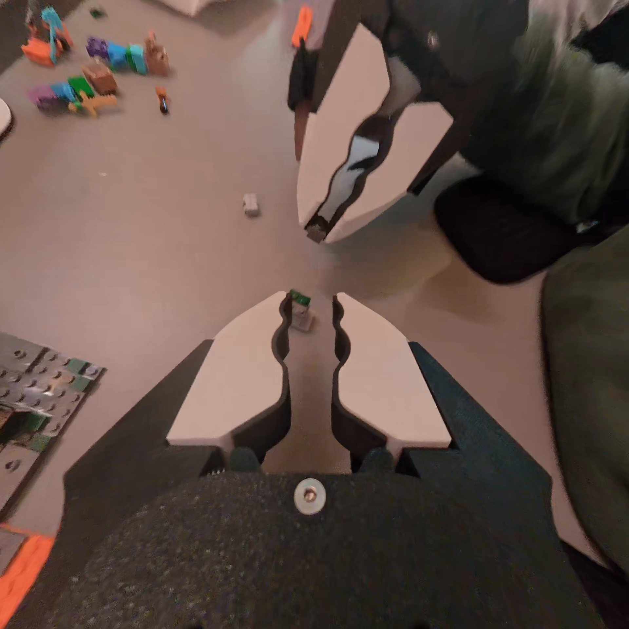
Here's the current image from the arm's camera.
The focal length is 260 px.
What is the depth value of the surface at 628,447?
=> Roughly 18 centimeters from the viewpoint.
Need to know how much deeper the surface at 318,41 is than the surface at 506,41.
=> The surface at 318,41 is 21 centimeters farther back.
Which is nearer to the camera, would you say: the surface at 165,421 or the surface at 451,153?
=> The surface at 165,421 sits closer.
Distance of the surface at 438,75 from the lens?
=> That's 13 centimeters.
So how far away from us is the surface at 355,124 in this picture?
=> 14 centimeters, roughly.
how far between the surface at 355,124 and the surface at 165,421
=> I'd say 15 centimeters.
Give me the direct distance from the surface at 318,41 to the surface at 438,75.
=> Around 32 centimeters.
